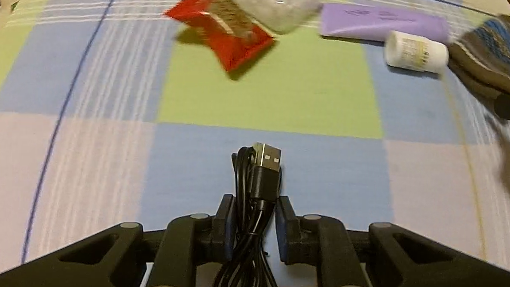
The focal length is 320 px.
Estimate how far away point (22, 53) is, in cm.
21.8
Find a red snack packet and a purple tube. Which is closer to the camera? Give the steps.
Red snack packet: pixel (236, 39), depth ≈ 20.7 cm
Purple tube: pixel (341, 19), depth ≈ 24.1 cm
Compare the depths: 20.7 < 24.1
Closer: red snack packet
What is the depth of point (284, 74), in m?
0.220
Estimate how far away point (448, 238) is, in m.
0.167
